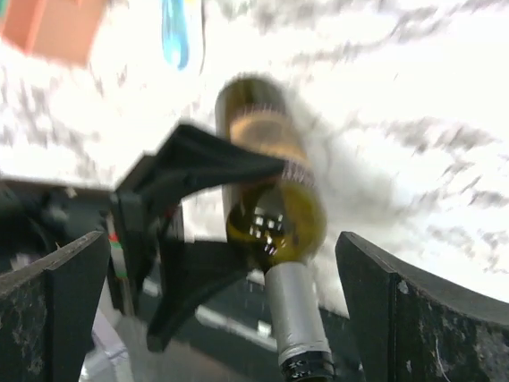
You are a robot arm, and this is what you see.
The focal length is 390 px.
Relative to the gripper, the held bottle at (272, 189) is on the right.
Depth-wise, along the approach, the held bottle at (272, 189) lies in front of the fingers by 3.5 inches.
